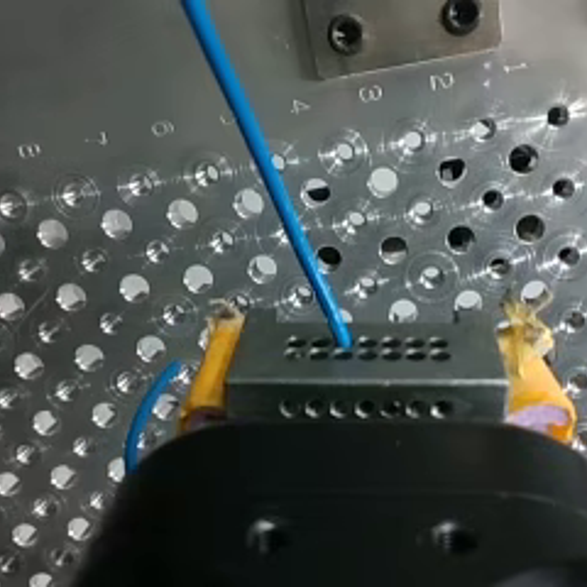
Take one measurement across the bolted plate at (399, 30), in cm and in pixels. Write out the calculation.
Physical span: about 5.4 cm
Edges: (304, 40), (500, 40)
Apparent span = 500 - 304 = 196 px
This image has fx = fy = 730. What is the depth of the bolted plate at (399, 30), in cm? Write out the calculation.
Depth = focal length * physical span / apparent span = 730 * 5.4 / 196 = 20.1 cm
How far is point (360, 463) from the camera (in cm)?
8.2
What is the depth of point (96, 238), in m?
0.23
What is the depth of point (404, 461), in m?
0.08
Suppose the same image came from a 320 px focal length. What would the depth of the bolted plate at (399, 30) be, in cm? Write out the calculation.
Depth = focal length * physical span / apparent span = 320 * 5.4 / 196 = 8.8 cm
